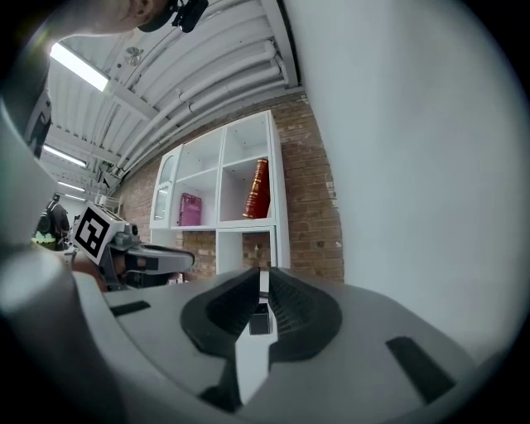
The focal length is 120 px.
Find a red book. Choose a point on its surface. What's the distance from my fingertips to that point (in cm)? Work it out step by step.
Where the fingertips would meet: at (257, 268), depth ~ 10.7 cm
Red book: at (257, 190), depth ~ 52.3 cm
Forward = object depth - fingertip depth = 52.3 - 10.7 = 41.6 cm
Right of the fingertips ~ -2.3 cm
Down from the fingertips ~ -13.4 cm
Distance = sqrt(forward**2 + right**2 + down**2) = sqrt(41.6**2 + (-2.3)**2 + (-13.4)**2) = 43.8 cm
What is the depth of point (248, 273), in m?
0.095
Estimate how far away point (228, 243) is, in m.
0.622
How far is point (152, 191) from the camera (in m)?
1.428
